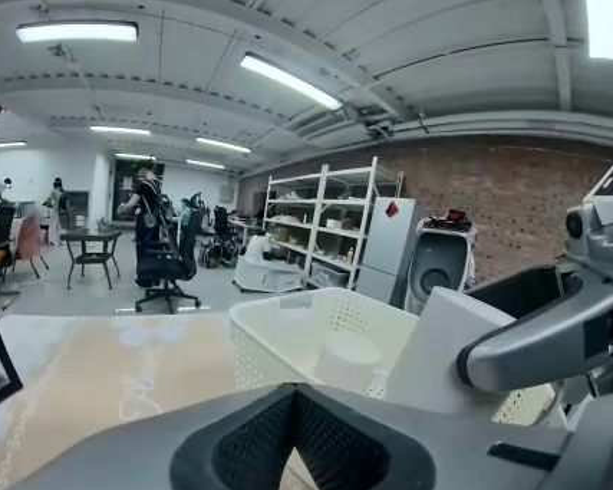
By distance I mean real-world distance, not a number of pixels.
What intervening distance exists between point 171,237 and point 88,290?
1182 millimetres

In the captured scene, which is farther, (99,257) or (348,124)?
(348,124)

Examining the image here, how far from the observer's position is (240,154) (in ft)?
17.206

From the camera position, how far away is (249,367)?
194mm

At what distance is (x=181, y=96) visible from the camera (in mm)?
2729

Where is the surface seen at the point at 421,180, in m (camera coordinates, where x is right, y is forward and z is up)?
(1.527, 2.752, 0.890)

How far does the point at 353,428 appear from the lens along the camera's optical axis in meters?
0.054

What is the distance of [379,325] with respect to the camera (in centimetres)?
34.8

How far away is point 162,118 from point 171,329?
4.866 m

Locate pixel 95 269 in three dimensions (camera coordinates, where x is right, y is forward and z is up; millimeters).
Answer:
(-3012, 2313, -241)

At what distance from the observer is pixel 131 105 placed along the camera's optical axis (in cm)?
290.4

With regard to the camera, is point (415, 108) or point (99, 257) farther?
point (415, 108)

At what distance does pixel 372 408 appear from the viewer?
0.066m

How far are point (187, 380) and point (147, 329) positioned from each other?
6.87 inches

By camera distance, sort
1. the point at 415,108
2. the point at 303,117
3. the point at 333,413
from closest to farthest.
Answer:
the point at 333,413, the point at 415,108, the point at 303,117

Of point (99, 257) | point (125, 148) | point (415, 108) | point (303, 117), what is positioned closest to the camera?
point (99, 257)

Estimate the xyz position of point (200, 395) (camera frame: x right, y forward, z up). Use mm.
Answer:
(-146, 234, -205)

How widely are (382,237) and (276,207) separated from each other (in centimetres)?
271.8

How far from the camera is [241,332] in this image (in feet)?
0.648

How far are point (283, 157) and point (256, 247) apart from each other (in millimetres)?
2511

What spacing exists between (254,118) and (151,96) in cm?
174.5

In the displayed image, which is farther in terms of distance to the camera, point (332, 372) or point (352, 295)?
point (352, 295)

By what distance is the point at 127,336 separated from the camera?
308 millimetres
